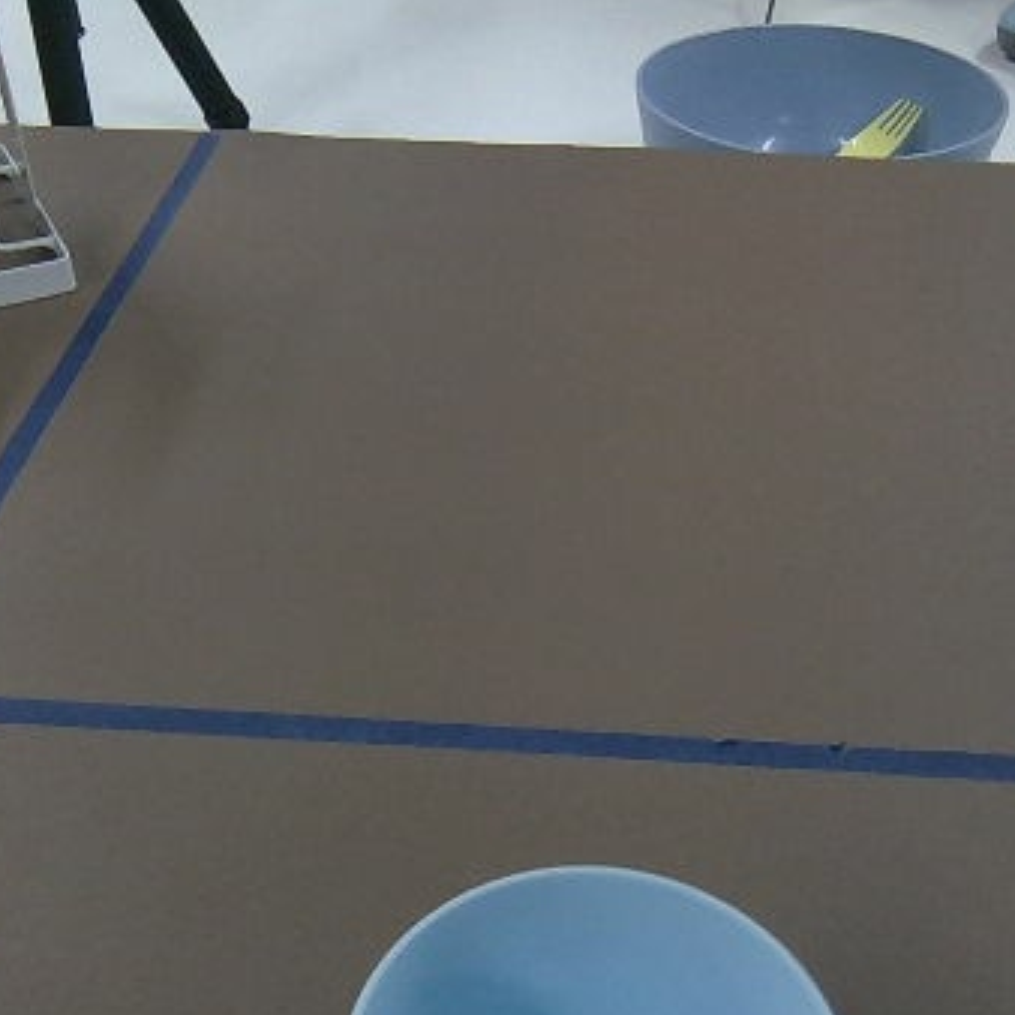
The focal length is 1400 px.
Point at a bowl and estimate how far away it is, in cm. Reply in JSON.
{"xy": [764, 85], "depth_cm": 81.2}
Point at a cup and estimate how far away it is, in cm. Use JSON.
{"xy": [578, 1001], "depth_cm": 25.2}
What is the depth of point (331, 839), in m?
0.352
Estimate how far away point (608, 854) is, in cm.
34.9
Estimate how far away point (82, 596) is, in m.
0.420
